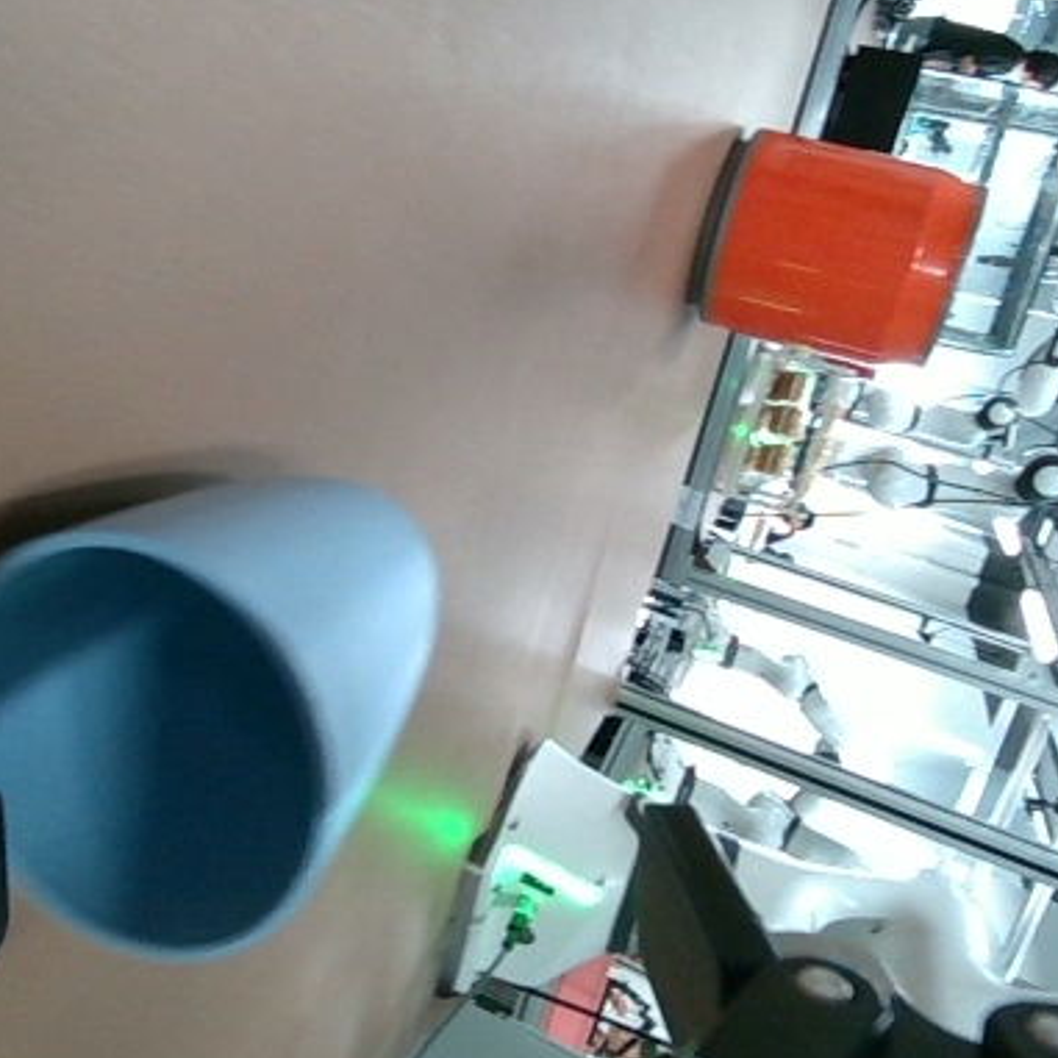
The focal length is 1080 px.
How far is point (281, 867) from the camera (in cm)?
21.0
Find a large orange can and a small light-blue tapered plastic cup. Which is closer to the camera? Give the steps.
Large orange can: pixel (837, 251), depth: about 90.9 cm
Small light-blue tapered plastic cup: pixel (176, 681), depth: about 24.5 cm
Compare the depths: 24.5 < 90.9
Closer: small light-blue tapered plastic cup
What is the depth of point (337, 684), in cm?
19.3
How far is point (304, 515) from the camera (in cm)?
22.6
